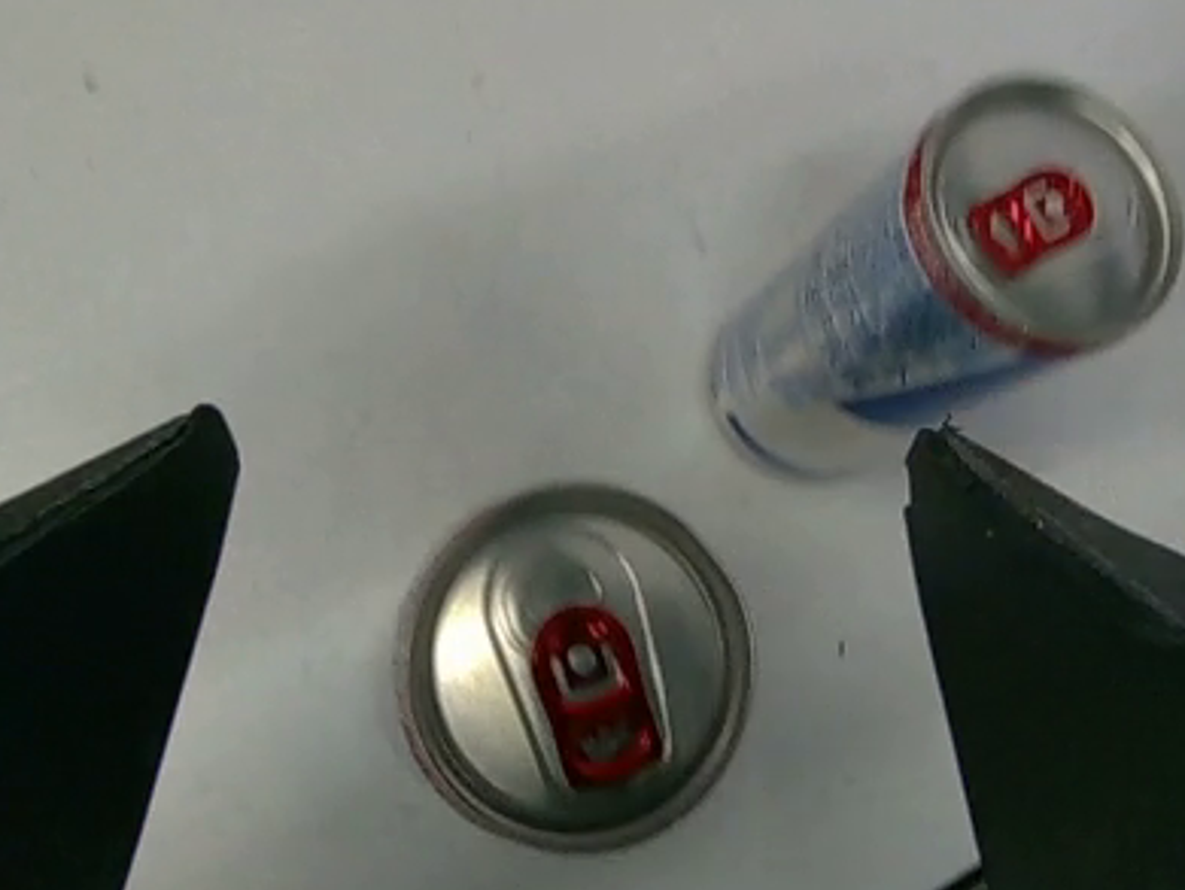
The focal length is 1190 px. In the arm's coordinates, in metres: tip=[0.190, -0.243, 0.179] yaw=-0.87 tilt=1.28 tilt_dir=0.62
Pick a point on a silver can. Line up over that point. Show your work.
Silver can: at (1013, 247)
Spot straight below the gripper: (517, 501)
Error right in the picture ≈ 0.085 m
Error up in the picture ≈ 0.051 m
Picture right, in the arm's axes = (cos(yaw), sin(yaw)) = (cos(-0.87), sin(-0.87)) = (0.645, -0.764)
Picture up, in the arm's axes = (-sin(yaw), cos(yaw)) = (0.764, 0.645)
Move = error right * picture right + error up * picture up = 0.085 * (0.645, -0.764) + 0.051 * (0.764, 0.645) = (0.094, -0.032) m
Goal = tip + move = (0.190, -0.243) + (0.094, -0.032) = (0.284, -0.275) m
Distance to move = sqrt(0.094^2 + (-0.032)^2) = 0.099 m
Lined up to begin with (within 0.02 m)? 0.099 >= 0.02, so no
